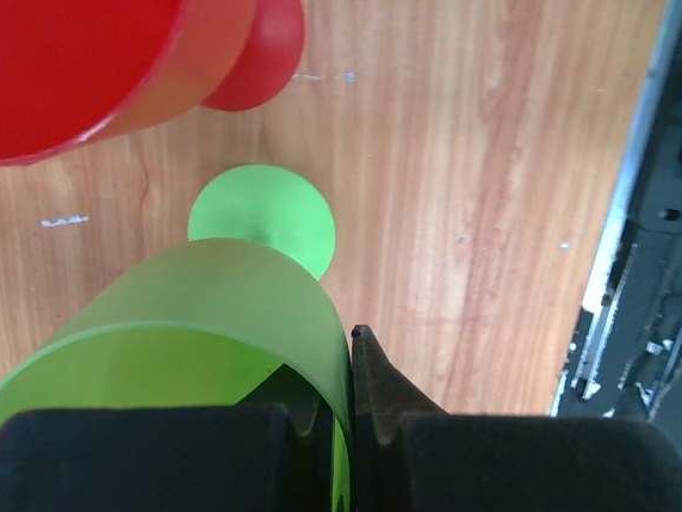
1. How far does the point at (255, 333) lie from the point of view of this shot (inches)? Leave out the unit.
3.4
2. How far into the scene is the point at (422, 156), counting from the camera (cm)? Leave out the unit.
24.1
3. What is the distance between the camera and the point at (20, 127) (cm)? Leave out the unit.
9.3
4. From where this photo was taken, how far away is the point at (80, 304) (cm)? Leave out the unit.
26.9
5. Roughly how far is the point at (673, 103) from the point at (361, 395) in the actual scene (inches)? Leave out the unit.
9.2
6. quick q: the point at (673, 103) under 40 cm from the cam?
Yes.
